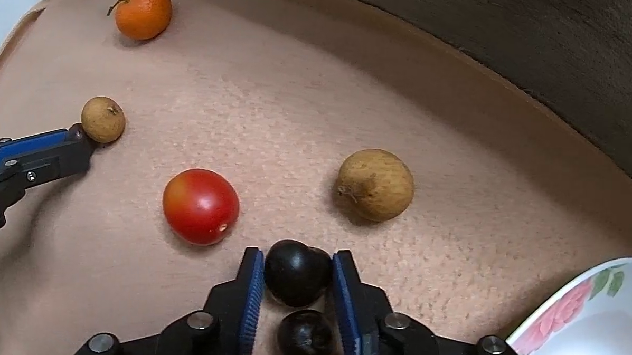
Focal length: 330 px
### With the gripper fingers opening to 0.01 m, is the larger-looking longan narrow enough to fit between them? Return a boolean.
False

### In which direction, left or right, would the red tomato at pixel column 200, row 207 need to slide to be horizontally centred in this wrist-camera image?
right

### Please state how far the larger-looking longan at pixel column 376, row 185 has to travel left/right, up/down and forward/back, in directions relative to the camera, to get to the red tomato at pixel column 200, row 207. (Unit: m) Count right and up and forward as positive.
(-0.065, -0.008, 0.008)

